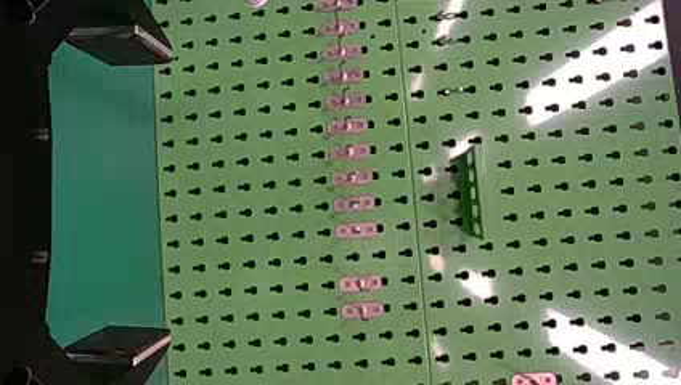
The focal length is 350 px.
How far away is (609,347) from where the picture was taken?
0.638 m

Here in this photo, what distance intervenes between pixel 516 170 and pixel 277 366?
0.581m

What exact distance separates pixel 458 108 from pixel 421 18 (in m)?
0.192

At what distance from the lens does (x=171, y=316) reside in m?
0.671

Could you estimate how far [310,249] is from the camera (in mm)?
660

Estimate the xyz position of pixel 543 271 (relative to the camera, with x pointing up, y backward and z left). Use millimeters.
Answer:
(-145, -652, -381)

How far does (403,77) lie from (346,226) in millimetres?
308

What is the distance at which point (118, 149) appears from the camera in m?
0.582

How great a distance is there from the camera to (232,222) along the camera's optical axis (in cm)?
67.2

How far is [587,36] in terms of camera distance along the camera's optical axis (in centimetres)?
65.1

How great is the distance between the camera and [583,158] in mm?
658

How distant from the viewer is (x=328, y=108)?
672 millimetres

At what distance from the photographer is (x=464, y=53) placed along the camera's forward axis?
0.663 meters

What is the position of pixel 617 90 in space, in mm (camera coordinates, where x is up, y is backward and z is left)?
(197, -643, -516)

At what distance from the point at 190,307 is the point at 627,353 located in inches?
31.95

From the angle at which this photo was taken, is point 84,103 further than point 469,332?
No

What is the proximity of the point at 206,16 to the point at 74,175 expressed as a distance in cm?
40.8

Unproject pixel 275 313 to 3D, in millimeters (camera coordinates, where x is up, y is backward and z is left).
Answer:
(-232, -680, 131)

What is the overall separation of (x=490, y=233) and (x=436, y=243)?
3.95 inches

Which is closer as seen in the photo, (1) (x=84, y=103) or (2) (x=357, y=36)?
(1) (x=84, y=103)
